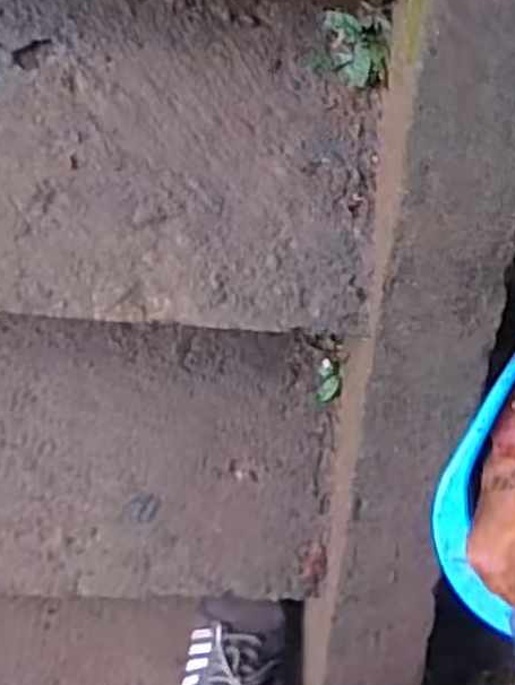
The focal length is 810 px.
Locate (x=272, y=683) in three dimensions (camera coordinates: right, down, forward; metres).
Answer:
(0.027, 0.401, 1.070)

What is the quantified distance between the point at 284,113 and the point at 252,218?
98mm

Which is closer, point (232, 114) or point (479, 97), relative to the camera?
point (479, 97)

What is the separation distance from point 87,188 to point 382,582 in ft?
1.616

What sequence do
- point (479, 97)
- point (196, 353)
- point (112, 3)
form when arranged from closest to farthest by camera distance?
point (479, 97), point (112, 3), point (196, 353)

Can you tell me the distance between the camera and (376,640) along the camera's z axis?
924 mm

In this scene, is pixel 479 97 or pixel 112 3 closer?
pixel 479 97

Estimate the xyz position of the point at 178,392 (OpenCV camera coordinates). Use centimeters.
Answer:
(-7.9, 4.7, 89.9)

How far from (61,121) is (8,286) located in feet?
0.472

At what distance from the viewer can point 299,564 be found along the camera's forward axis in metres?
0.916

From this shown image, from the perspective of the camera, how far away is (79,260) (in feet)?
2.322

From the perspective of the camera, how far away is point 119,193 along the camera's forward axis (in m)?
0.702

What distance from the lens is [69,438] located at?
90.8 cm

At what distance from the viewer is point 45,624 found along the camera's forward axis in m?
1.098

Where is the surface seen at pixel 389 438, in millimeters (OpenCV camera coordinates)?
(125, 85, 764)

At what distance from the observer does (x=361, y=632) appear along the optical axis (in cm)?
91.7

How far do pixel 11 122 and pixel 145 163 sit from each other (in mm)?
114

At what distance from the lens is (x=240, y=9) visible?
27.11 inches

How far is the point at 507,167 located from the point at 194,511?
0.510m

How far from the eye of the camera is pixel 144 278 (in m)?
0.712

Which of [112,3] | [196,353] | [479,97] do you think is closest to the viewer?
[479,97]

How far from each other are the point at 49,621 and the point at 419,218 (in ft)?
2.412
